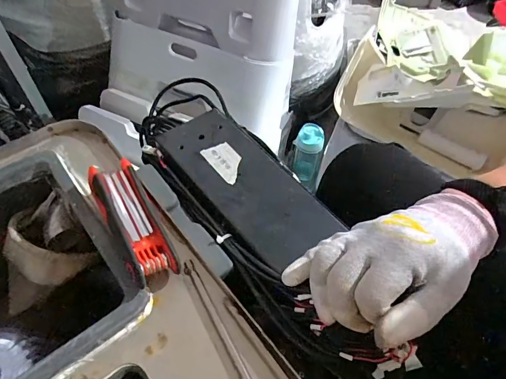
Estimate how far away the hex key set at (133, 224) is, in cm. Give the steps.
Opposite edges: (122, 158), (178, 274)
Actual size ≈ 10.8 cm
Size in pixels = √((178 - 122)² + (274 - 158)²) = 129 px
Focal length ≈ 370 px
Depth = focal length × actual size / size in pixels = 370 × 10.8 / 129 = 31.0 cm
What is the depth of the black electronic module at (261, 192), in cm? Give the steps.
Opposite edges: (176, 127), (305, 252)
Actual size ≈ 18.0 cm
Size in pixels = √((305 - 176)² + (252 - 127)²) = 180 px
Depth = focal length × actual size / size in pixels = 370 × 18.0 / 180 = 37.0 cm
